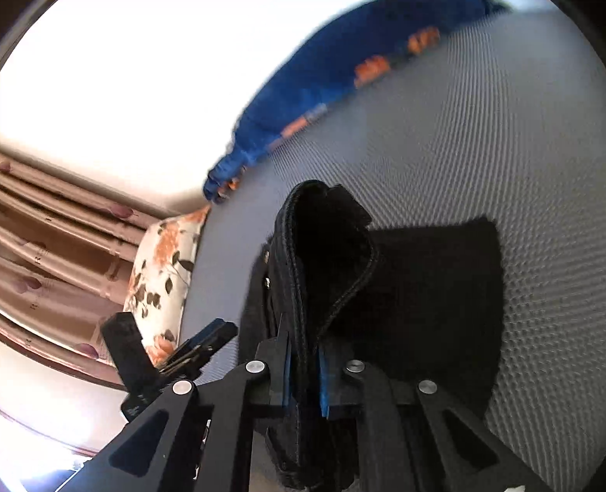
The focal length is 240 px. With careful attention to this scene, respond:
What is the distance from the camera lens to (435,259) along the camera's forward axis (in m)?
0.154

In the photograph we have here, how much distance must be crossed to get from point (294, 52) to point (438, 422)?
46.2 centimetres

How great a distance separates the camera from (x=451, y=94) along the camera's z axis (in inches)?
7.04

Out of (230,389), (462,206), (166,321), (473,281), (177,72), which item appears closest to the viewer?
(230,389)

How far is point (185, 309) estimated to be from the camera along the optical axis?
2.172ft

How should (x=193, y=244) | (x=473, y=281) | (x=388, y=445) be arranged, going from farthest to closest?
(x=193, y=244), (x=473, y=281), (x=388, y=445)

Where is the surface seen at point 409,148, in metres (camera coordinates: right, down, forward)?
(0.106, -0.098, 0.208)

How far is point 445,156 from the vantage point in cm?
17.2

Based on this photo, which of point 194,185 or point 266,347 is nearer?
point 266,347

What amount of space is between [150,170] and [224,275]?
634 millimetres

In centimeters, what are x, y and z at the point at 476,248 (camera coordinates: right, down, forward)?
(11.7, 0.0, 13.0)

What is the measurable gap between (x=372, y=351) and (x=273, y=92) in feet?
1.371

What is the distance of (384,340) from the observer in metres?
0.160

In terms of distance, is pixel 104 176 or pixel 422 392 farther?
pixel 104 176

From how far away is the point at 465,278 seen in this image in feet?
0.428

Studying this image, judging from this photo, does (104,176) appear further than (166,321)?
Yes

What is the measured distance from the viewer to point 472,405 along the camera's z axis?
0.300 ft

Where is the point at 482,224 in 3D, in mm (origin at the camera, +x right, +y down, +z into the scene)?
(125, -16, 130)

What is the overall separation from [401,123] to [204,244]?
2.131ft

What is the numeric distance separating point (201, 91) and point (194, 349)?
0.542 metres

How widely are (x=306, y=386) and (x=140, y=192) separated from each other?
117.7 centimetres

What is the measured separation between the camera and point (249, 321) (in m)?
0.318

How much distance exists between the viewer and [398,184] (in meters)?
0.207
